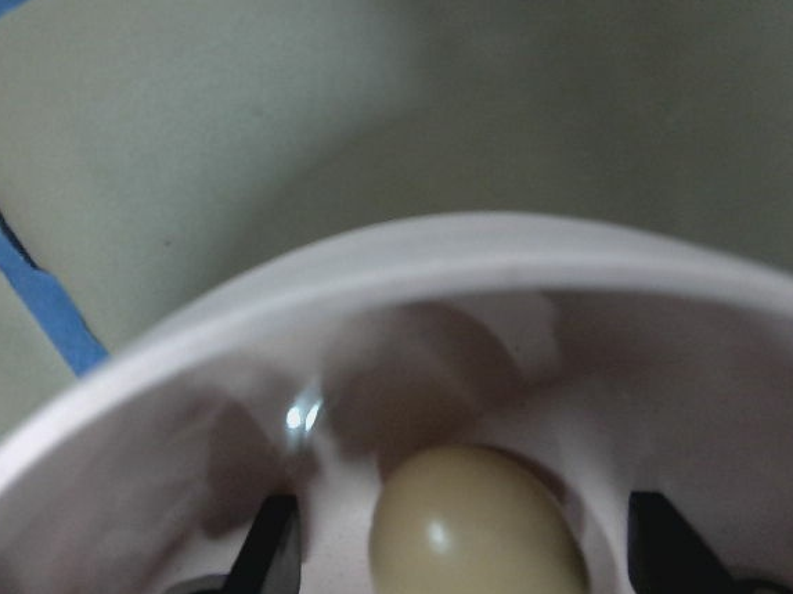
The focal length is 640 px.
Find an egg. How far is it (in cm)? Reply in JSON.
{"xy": [472, 543], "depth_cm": 12.0}
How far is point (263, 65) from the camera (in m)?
0.13
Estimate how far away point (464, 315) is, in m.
0.14
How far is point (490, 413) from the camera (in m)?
0.14
